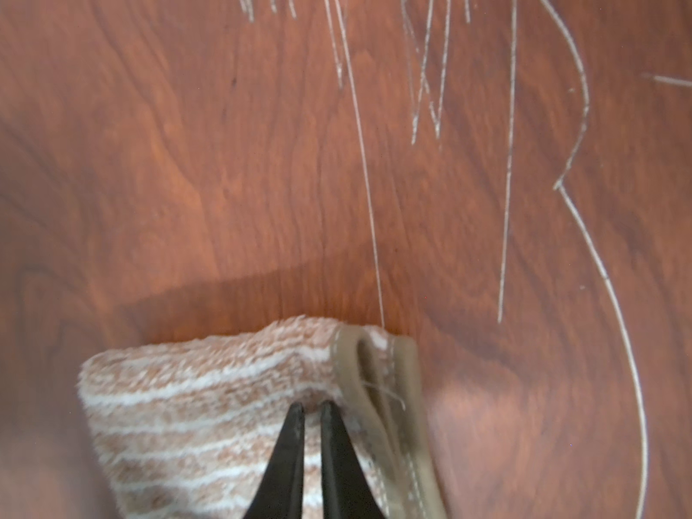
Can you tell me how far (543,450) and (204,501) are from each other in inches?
5.16

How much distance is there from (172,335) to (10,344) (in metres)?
0.10

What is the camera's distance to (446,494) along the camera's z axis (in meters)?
0.12

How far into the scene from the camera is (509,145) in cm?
9.8

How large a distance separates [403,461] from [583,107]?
0.404ft

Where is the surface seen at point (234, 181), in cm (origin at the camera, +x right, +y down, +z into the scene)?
(-4.4, -2.9, 11.0)

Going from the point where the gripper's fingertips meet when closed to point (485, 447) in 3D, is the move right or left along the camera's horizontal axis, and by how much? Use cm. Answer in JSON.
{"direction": "right", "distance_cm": 6.0}

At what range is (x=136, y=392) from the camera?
0.356ft

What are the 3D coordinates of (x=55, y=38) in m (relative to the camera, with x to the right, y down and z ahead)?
(-0.124, -0.088, 0.110)

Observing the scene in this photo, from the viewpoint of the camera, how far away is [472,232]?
10.3 centimetres

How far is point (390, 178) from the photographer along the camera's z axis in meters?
0.10

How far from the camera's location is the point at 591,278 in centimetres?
10.1

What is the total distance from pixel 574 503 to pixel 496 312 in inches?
2.72

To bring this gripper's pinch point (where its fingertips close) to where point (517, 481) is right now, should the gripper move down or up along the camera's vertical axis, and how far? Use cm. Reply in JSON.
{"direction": "down", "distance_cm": 2.5}

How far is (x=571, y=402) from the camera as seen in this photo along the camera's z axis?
0.11 meters

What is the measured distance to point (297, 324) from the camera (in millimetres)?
102

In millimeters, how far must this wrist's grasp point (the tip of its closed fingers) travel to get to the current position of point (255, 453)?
35

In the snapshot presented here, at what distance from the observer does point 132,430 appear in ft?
0.37

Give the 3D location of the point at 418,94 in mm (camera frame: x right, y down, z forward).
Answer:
(24, -51, 99)

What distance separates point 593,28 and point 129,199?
172 millimetres

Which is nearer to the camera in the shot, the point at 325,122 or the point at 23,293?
the point at 325,122

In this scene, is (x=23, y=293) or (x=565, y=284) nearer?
(x=565, y=284)

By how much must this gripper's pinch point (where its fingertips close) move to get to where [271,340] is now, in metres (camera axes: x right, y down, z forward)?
(-0.018, -0.023, 0.007)

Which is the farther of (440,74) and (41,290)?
(41,290)

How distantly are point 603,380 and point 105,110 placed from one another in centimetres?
20.9
